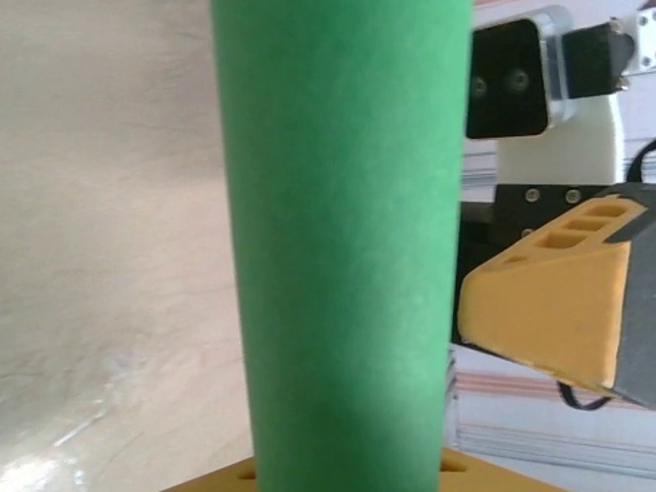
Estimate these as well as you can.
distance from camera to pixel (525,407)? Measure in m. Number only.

0.734

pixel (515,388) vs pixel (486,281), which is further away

pixel (515,388)

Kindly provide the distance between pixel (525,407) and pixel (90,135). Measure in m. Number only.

0.697

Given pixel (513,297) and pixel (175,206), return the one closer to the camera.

pixel (513,297)

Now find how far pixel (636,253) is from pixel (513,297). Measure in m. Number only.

0.031

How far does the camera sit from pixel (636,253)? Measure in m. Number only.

0.120

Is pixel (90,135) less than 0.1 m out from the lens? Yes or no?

no

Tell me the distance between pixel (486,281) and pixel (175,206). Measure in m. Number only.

0.192

